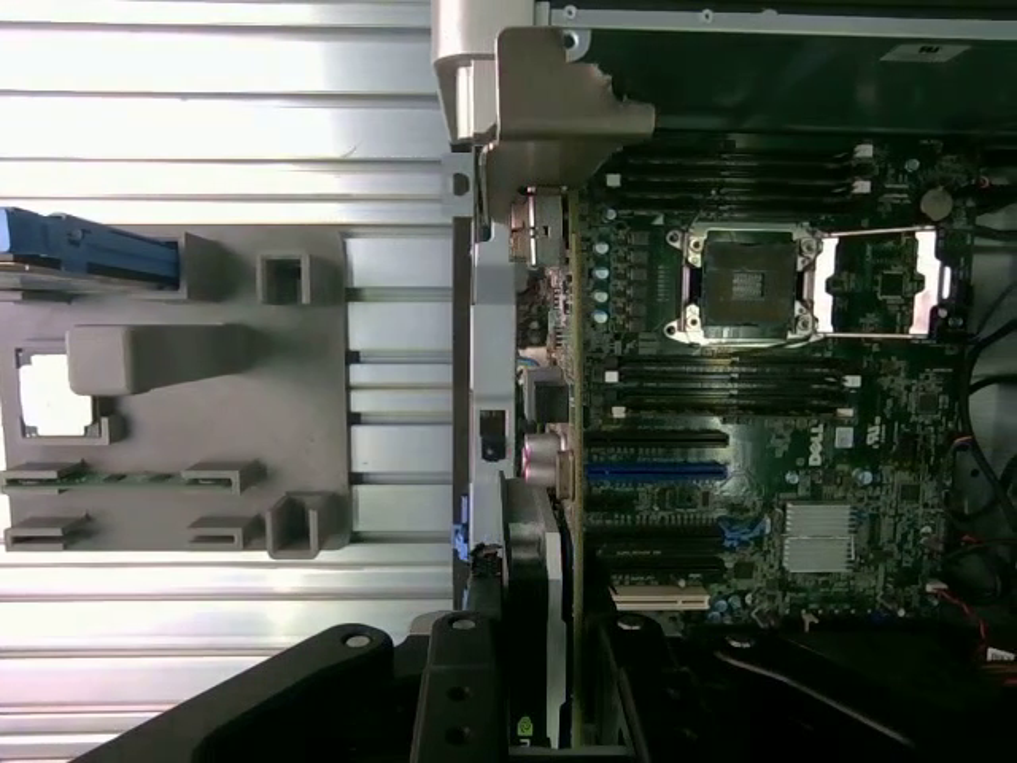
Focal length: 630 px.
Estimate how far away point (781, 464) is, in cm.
39.6
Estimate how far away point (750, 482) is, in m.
0.396
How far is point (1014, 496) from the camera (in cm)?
39.5
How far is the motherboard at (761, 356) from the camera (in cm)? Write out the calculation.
True size ≈ 30.5 cm
Endpoints: (755, 622), (767, 138)
Size in pixels = √((767 − 755)² + (622 − 138)²) = 484 px
Distance from the camera = focal length × true size / size in pixels = 630 × 30.5 / 484 = 39.7 cm
